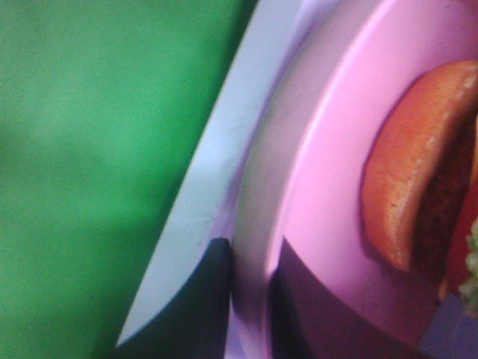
Counting only the direction the gripper points, the plate at pixel (328, 188) is ahead of the jaw tips by 3 centimetres.
The in-plane displacement between the gripper axis and the plate at pixel (328, 188) amounts to 3 centimetres right and 1 centimetre up.
